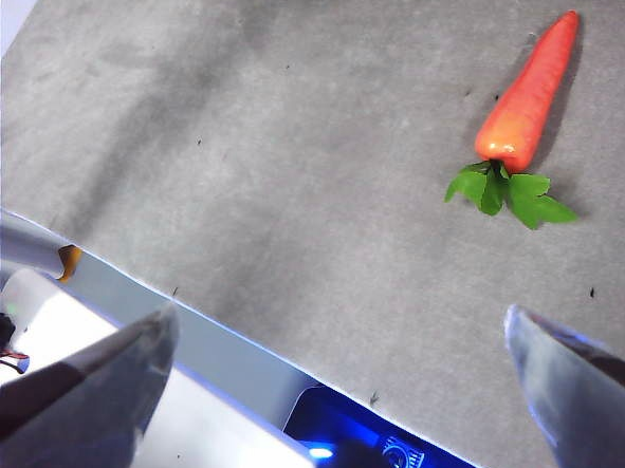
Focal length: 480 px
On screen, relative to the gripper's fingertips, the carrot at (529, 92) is higher.
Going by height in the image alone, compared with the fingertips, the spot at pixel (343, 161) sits higher.
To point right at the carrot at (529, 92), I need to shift 128 mm right and 39 mm up.
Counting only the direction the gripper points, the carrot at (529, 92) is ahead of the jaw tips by 231 mm.
